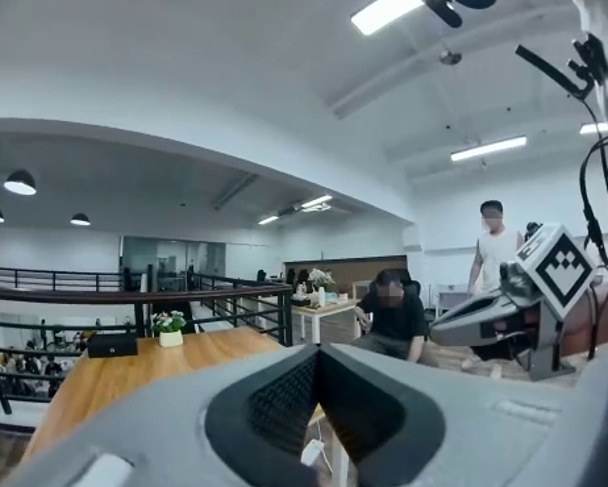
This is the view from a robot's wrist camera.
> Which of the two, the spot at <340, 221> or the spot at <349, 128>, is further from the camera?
The spot at <340, 221>
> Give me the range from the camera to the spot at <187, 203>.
580 cm
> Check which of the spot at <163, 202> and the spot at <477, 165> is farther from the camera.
The spot at <163, 202>
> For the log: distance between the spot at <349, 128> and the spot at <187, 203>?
528 cm
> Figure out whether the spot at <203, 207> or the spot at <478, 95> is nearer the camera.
The spot at <478, 95>
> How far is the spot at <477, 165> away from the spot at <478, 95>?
161 cm
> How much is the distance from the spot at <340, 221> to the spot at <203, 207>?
439 cm
